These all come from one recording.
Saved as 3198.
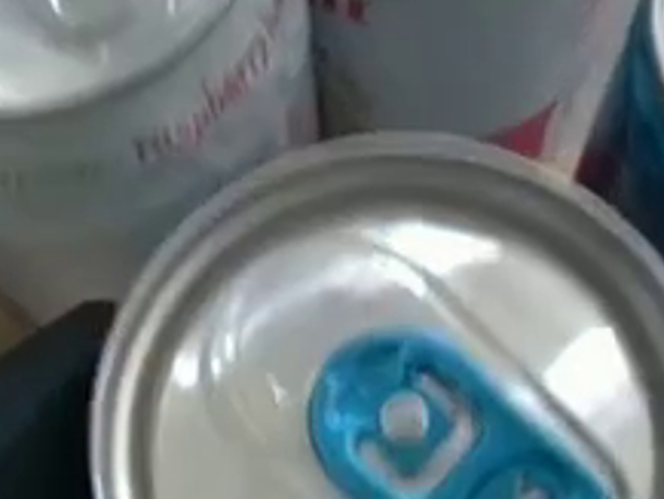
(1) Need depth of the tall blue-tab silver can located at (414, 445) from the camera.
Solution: 81 millimetres
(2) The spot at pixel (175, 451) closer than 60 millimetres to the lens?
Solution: No
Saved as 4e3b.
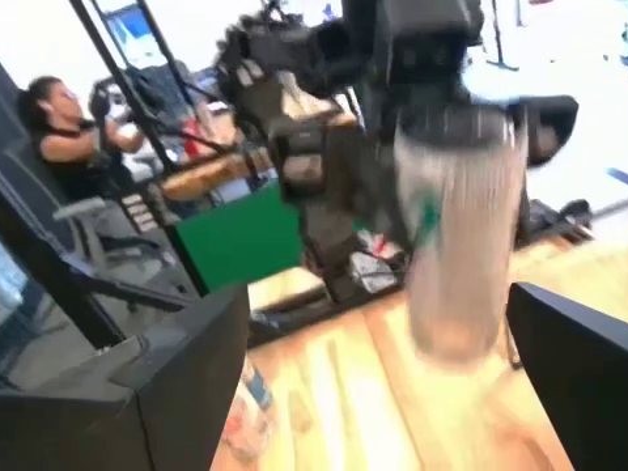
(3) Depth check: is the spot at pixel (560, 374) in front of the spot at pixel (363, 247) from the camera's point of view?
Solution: Yes
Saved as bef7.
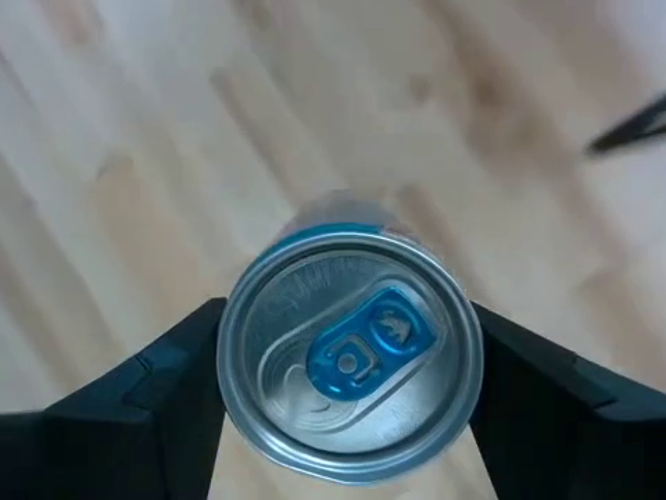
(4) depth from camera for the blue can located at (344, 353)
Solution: 86 millimetres
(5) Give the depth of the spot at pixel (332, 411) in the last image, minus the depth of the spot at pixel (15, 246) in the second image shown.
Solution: -486 millimetres
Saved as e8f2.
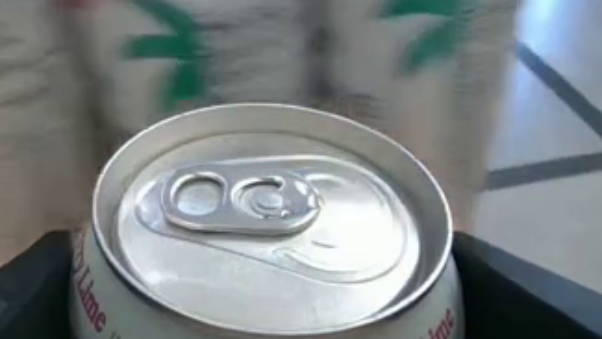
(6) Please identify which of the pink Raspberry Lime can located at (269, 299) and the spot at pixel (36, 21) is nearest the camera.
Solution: The pink Raspberry Lime can located at (269, 299)
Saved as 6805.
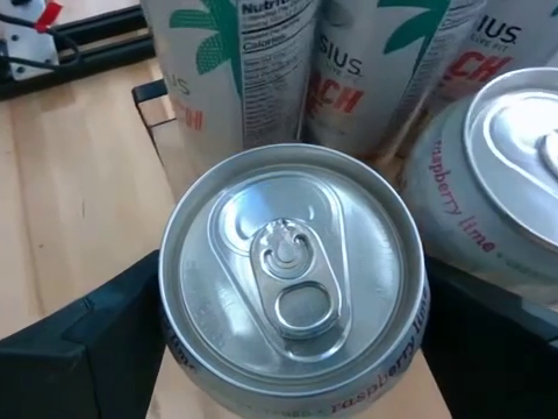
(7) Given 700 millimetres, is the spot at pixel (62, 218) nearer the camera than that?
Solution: Yes
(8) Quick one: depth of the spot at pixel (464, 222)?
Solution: 98 millimetres
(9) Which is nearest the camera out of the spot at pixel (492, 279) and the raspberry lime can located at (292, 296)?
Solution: The raspberry lime can located at (292, 296)
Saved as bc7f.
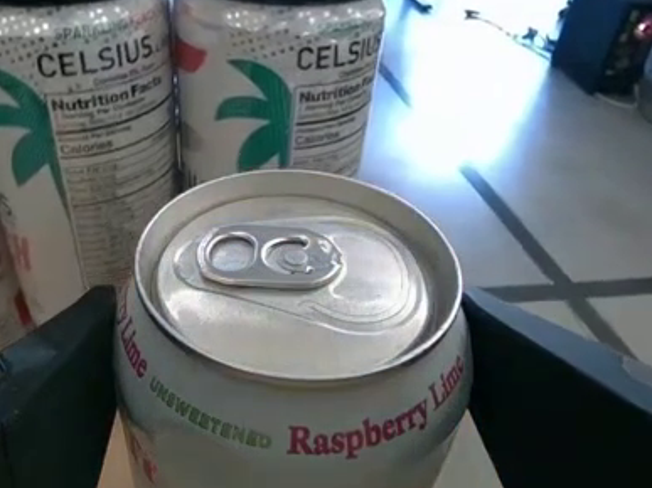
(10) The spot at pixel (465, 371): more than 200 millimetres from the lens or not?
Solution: No
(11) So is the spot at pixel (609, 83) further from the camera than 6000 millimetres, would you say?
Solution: No
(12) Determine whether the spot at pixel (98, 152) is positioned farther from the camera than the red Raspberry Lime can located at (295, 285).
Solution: Yes
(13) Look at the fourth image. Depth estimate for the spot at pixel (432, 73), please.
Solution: 151 millimetres
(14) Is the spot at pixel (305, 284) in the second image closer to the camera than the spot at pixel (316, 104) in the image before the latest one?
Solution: No
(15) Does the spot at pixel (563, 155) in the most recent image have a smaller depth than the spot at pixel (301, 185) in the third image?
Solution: No
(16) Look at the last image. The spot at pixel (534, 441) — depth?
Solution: 86 millimetres
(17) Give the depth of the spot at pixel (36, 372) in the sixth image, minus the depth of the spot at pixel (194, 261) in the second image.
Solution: -1716 millimetres
